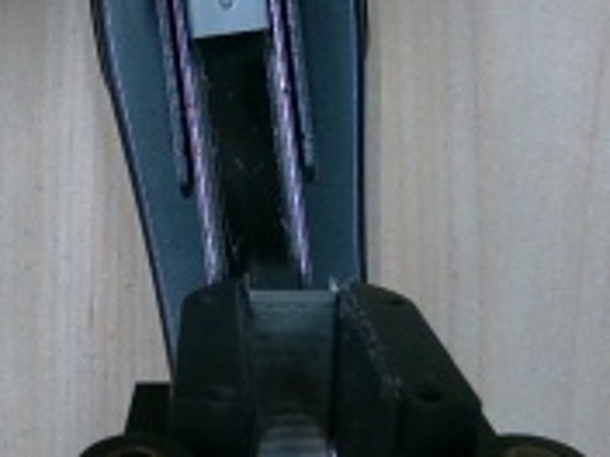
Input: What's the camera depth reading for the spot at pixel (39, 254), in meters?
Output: 0.159
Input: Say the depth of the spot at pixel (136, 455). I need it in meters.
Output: 0.070
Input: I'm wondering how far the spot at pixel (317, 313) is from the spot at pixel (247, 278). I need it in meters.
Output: 0.011
